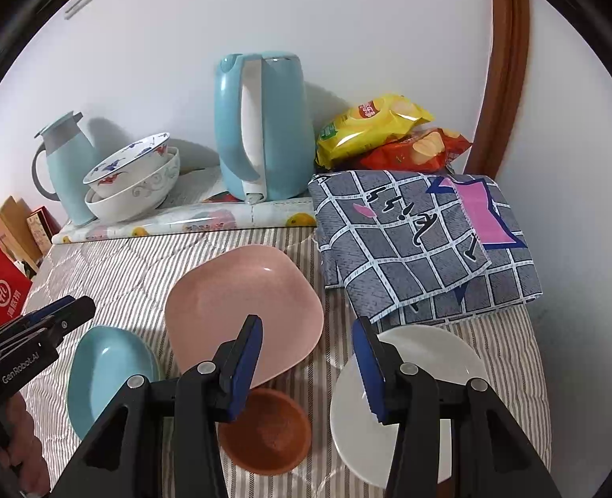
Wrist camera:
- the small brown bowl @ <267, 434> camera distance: 156 mm
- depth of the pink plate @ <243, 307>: 242 mm
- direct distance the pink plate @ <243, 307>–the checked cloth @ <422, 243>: 199 mm
